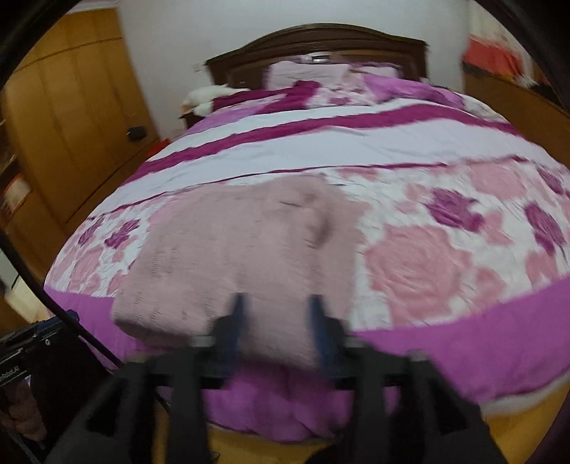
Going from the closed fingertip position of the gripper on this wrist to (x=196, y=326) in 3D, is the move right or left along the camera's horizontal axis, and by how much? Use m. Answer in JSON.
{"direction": "left", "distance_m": 0.059}

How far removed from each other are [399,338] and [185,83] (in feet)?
8.497

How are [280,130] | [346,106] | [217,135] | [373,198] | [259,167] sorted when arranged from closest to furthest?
[373,198]
[259,167]
[280,130]
[346,106]
[217,135]

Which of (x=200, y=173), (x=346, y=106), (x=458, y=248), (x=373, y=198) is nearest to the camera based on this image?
(x=458, y=248)

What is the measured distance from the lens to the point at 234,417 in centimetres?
13.7

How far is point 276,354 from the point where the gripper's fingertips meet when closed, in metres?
0.038

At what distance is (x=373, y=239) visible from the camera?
22.7cm

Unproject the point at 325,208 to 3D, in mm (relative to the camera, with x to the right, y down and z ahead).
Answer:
(50, -36, 213)

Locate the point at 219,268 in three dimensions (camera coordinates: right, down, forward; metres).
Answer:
(-0.047, 0.020, 0.179)

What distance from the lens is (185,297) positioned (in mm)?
162

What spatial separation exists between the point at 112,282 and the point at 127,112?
2.385 m

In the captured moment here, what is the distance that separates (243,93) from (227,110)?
358mm

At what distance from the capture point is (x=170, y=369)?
6.1 centimetres

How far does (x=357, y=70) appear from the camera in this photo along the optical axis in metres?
1.089

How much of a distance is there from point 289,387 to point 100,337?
0.265 meters

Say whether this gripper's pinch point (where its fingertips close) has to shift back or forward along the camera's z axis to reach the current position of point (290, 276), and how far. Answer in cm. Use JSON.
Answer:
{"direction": "forward", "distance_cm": 3.5}

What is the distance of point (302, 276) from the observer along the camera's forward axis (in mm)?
164

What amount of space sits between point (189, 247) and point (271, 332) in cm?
11.7

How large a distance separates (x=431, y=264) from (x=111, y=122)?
2515mm

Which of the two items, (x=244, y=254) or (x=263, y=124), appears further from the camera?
(x=263, y=124)

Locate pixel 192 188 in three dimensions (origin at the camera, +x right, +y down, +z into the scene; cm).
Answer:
(-17.3, -11.6, 42.2)

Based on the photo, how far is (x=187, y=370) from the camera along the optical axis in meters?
0.061

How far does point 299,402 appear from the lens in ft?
0.456

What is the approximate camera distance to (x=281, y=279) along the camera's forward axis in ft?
0.535

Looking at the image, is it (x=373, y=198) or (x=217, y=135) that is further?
(x=217, y=135)

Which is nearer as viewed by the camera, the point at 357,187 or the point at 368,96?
the point at 357,187

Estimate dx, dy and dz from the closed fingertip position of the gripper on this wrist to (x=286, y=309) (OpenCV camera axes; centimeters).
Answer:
(0.6, 0.8, 1.7)
